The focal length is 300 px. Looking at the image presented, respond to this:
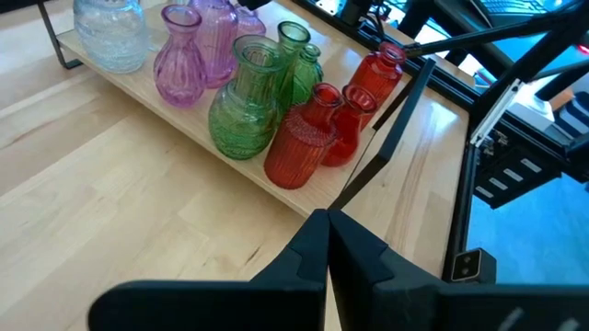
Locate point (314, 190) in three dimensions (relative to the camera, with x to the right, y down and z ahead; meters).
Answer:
(0.021, 0.028, 0.369)

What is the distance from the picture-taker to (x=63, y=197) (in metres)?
0.309

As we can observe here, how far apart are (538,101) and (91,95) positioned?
312.8 cm

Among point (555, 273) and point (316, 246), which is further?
point (555, 273)

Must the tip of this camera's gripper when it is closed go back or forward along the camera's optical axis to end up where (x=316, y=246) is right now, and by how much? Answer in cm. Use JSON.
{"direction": "back", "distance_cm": 3.6}

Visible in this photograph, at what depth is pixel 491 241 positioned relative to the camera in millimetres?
1668

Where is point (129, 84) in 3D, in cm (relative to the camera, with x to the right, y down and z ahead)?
(-20.5, -10.3, 36.2)

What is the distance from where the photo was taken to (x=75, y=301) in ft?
0.875

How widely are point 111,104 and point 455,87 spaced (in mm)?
709

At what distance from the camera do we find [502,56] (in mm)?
771

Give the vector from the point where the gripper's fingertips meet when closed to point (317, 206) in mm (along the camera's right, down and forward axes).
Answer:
(15, 27, 249)

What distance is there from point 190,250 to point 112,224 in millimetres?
84

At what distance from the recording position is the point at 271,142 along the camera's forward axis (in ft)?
1.227

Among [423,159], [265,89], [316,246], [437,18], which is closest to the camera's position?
[316,246]

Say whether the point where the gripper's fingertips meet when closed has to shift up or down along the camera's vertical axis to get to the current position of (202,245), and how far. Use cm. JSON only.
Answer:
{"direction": "down", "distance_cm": 6.7}

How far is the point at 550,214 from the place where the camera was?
1.990 meters

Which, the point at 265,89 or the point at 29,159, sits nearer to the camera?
the point at 265,89

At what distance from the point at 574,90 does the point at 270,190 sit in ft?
11.702

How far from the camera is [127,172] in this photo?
13.64 inches

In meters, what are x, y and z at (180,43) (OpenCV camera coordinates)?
(-0.119, -0.128, 0.304)

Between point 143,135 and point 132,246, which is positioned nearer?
point 132,246

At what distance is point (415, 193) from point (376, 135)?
12.2 cm

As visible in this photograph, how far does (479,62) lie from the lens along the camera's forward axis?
32.25 inches

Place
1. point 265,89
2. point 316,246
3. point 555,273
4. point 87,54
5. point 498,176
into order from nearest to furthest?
point 316,246 < point 265,89 < point 87,54 < point 498,176 < point 555,273

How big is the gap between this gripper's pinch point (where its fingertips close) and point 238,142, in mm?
235

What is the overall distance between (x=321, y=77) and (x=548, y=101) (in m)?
3.099

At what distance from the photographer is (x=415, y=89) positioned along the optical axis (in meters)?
0.312
